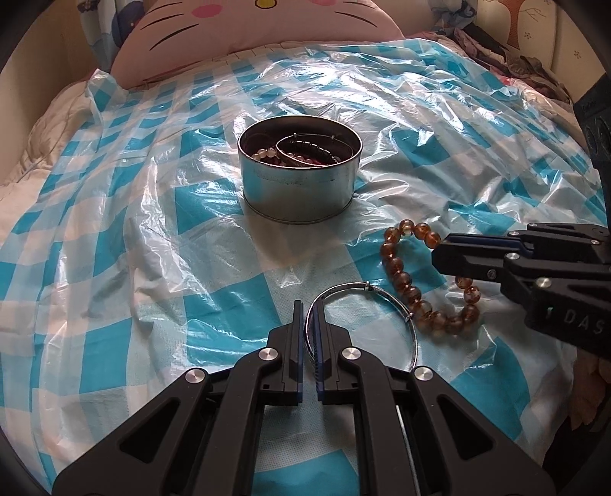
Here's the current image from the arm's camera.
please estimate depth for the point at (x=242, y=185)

180 millimeters

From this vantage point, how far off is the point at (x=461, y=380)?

88 millimeters

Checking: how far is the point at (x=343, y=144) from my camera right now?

192 millimeters

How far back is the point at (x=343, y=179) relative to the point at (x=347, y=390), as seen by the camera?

95 millimeters

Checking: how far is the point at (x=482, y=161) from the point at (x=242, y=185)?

256 millimeters

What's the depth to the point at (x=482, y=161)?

196 millimeters

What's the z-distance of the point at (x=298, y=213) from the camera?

169 millimeters

